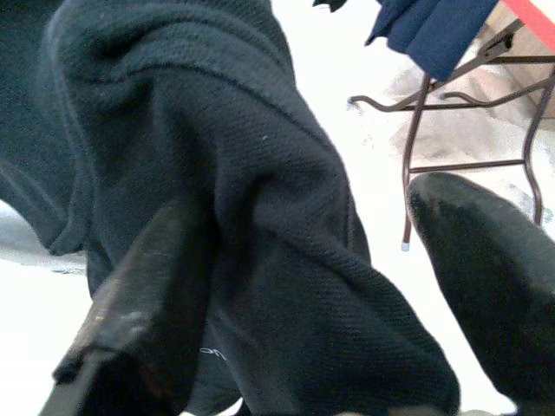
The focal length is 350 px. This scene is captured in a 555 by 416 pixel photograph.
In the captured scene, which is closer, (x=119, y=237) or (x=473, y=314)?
(x=473, y=314)

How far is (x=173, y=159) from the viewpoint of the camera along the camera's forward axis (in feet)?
0.272

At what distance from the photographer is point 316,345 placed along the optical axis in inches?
2.76

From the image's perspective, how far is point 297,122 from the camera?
0.071 meters

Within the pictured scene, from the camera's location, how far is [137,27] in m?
0.071

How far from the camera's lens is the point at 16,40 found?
0.096 m

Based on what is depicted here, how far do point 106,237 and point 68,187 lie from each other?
2.1cm

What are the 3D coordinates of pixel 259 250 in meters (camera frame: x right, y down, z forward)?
(-0.004, 0.010, 0.079)

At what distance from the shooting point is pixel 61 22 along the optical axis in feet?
0.239

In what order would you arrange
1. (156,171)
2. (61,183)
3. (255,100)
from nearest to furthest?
(255,100), (156,171), (61,183)

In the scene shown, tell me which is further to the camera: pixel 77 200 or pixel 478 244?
pixel 77 200

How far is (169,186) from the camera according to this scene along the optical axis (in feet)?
0.294

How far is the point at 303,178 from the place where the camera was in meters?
0.069

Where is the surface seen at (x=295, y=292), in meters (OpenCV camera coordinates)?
(0.003, 0.018, 0.073)

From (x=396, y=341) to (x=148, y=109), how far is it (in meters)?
0.070

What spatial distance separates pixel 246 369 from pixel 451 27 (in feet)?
1.762

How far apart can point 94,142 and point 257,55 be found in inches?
1.73

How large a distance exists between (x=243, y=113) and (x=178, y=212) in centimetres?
2.6

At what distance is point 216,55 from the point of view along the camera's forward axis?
2.93 inches

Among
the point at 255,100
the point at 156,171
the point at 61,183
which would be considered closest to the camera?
the point at 255,100

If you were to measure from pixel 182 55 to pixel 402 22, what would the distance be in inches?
23.12

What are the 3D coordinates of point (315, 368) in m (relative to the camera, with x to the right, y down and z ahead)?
(0.007, 0.033, 0.071)

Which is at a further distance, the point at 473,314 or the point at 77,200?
the point at 77,200
